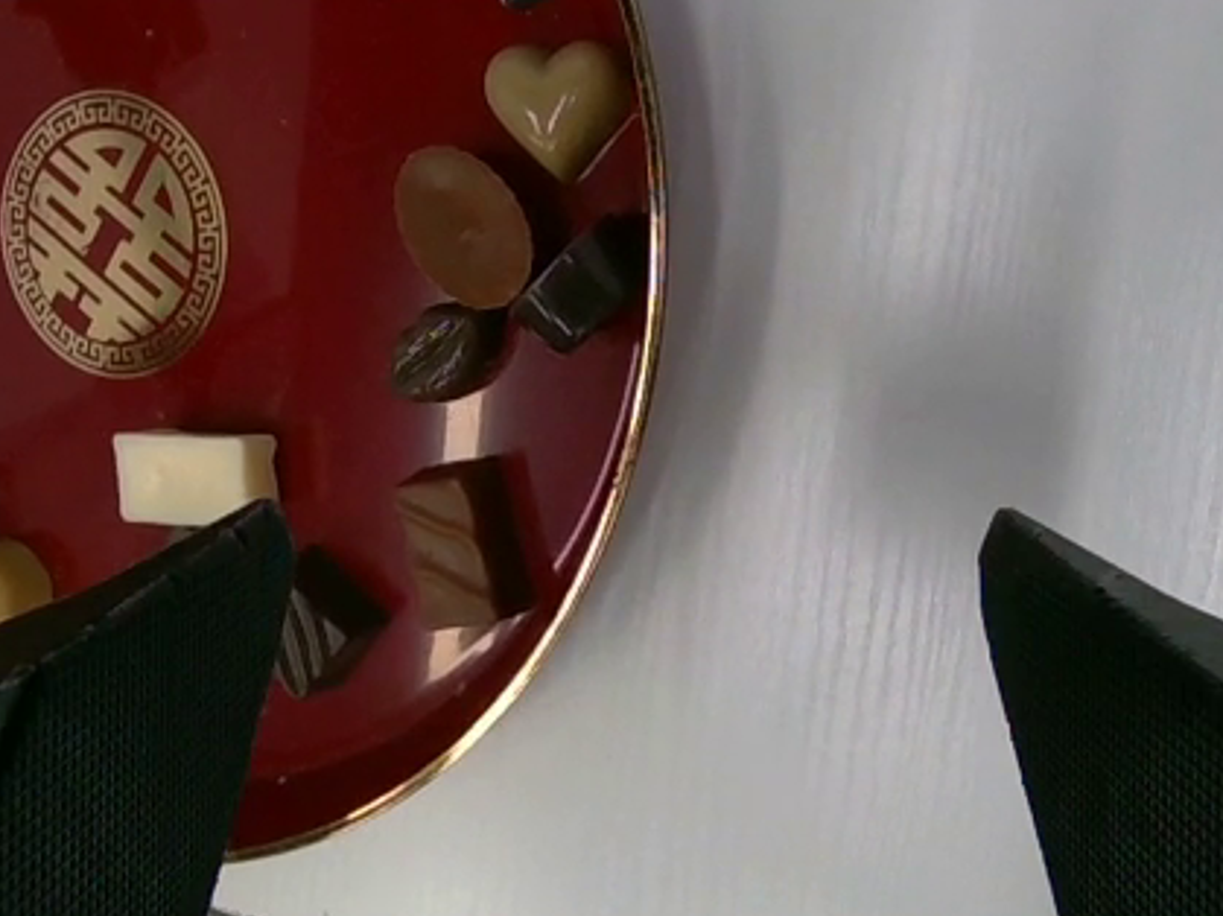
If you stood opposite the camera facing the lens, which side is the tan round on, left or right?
right
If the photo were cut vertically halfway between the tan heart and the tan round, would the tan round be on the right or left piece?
left
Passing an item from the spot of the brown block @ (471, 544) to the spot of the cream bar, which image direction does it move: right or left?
left
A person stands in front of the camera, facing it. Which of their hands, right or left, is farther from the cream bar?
left
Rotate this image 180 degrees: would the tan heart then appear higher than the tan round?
no
